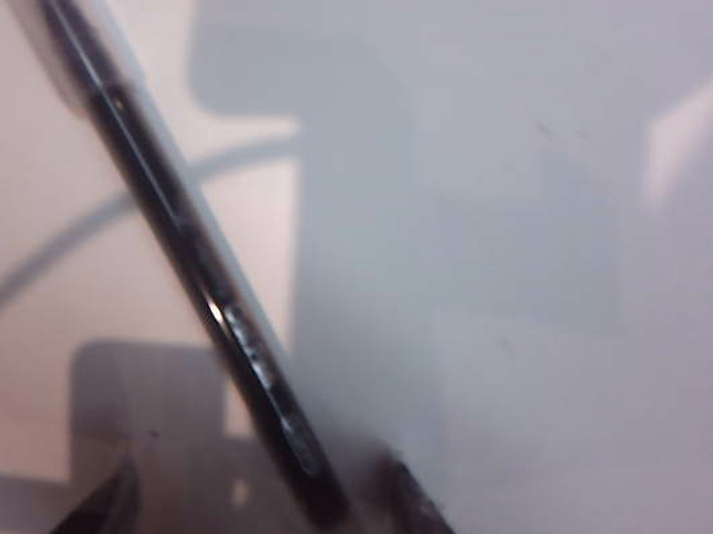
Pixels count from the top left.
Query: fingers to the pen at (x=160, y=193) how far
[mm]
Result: 48 millimeters
